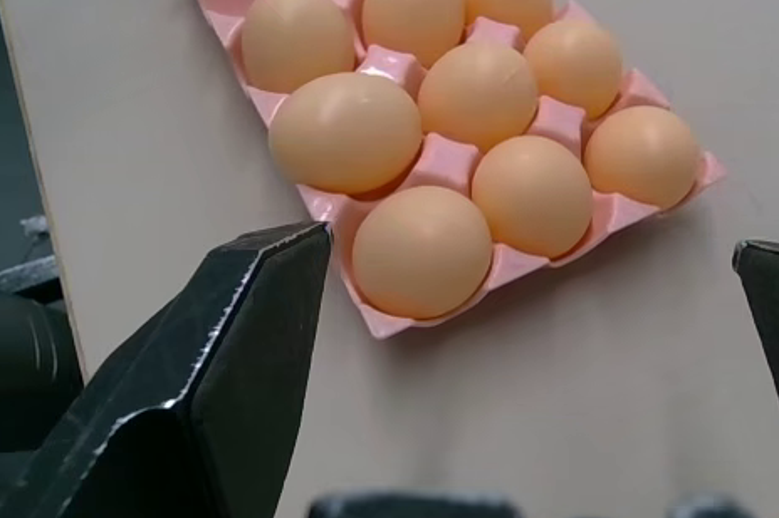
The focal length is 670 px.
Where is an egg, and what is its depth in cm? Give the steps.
Location: (422, 245)
Edge pixels: (353, 253), (491, 253)
Size in pixels = 491 − 353 = 138 px
Physical size ≈ 4.2 cm
Distance = focal length × physical size ÷ size in pixels = 670 × 4.2 ÷ 138 = 20.4 cm
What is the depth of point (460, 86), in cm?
22.7
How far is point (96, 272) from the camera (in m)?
0.220
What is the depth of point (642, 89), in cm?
25.2
